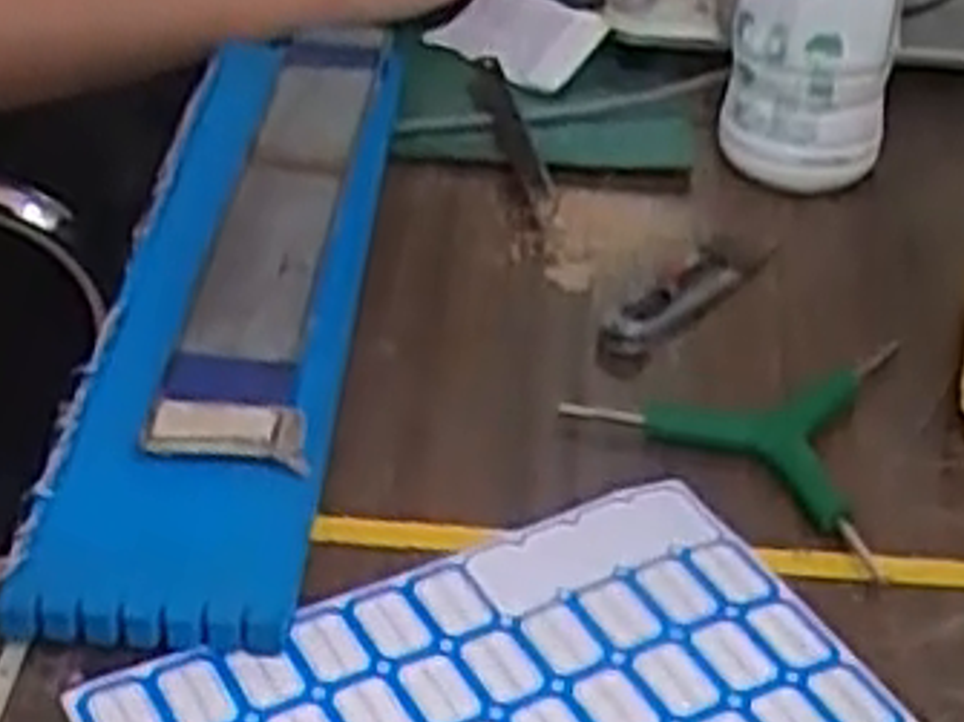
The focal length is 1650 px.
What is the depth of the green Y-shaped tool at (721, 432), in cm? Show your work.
Opposite edges: (558, 404), (854, 401)
Real span across the line of sight: about 9.8 cm
Apparent span = sqrt((854 - 558)^2 + (404 - 401)^2) = 296 px
Depth = focal length * real span / apparent span = 1650 * 9.8 / 296 = 54.6 cm
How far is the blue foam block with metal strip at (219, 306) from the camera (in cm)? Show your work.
Opposite edges: (264, 45), (135, 650)
Real span across the line of sight: about 21.5 cm
Apparent span = sqrt((264 - 135)^2 + (650 - 45)^2) = 619 px
Depth = focal length * real span / apparent span = 1650 * 21.5 / 619 = 57.3 cm
